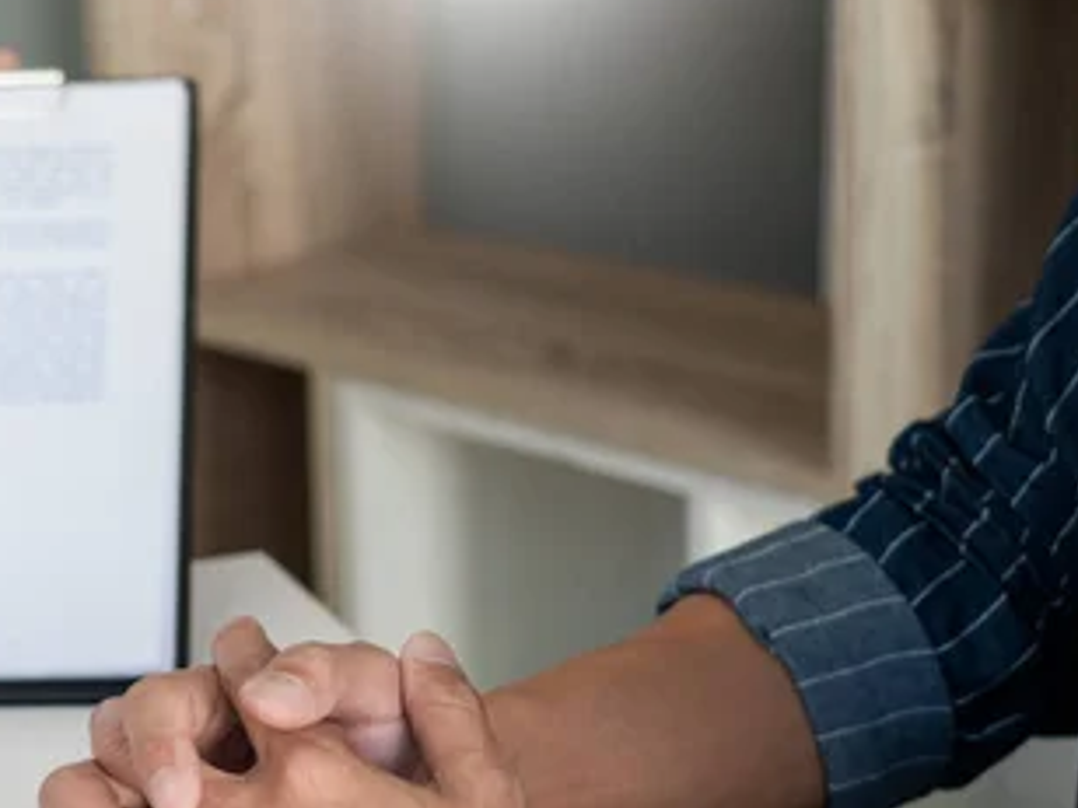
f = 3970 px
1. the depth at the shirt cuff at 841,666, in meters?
Depth: 1.64 m.
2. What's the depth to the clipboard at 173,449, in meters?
That's 1.75 m.
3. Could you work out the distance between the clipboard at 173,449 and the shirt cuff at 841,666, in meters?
Straight line: 0.31 m.
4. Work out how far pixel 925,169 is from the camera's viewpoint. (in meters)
About 2.12 m.
